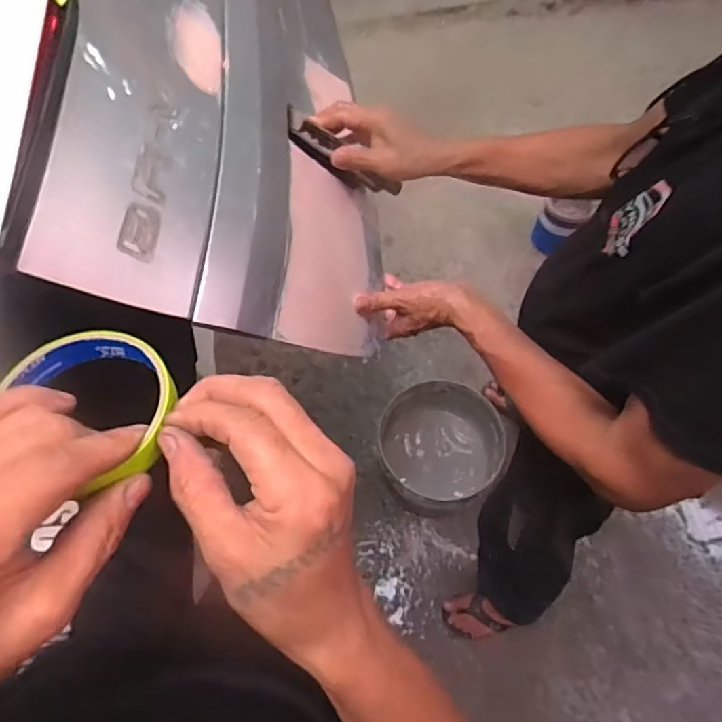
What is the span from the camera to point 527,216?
5.548 ft

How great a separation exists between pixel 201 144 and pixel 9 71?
14.2 cm

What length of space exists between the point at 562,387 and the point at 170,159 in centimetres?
38.9

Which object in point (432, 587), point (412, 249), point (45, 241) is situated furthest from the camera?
point (412, 249)

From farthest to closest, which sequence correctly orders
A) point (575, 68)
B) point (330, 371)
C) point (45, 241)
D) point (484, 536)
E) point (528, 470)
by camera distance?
point (575, 68)
point (330, 371)
point (484, 536)
point (528, 470)
point (45, 241)

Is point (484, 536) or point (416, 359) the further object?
point (416, 359)

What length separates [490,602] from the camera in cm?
120.0

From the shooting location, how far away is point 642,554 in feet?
4.212

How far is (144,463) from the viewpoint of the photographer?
25.0cm

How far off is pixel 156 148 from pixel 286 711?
40.5cm

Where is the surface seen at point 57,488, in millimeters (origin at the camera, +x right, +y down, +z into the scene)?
(-119, 50, 207)

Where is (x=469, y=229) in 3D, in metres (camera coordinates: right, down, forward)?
(0.359, -0.436, 1.748)

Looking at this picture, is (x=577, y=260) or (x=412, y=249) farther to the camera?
(x=412, y=249)

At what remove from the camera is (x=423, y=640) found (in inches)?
50.07

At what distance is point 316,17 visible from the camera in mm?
824

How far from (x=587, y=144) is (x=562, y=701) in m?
1.158

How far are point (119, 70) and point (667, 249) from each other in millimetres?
417

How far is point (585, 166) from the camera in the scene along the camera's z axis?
605 mm

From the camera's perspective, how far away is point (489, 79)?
201.8 cm

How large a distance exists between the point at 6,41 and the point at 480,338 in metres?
0.440

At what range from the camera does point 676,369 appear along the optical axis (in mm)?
368

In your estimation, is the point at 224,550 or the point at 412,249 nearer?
the point at 224,550

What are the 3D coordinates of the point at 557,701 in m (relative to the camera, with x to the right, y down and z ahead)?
(0.432, 0.749, 1.165)
